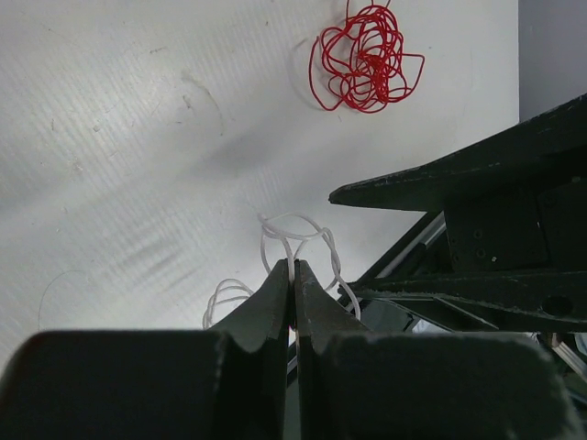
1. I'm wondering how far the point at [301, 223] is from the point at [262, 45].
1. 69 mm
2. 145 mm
2.
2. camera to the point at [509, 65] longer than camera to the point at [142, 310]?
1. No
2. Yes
2.
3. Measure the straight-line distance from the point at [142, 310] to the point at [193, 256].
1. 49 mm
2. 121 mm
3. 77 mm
1.
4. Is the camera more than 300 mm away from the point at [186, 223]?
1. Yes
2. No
2.
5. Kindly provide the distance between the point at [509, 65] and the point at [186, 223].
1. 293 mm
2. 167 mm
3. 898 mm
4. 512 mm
4.
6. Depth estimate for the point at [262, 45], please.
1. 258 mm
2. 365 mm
1.
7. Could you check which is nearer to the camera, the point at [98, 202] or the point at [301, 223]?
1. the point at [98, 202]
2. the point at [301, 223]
1.
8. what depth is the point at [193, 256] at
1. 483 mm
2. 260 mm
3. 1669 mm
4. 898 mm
2.
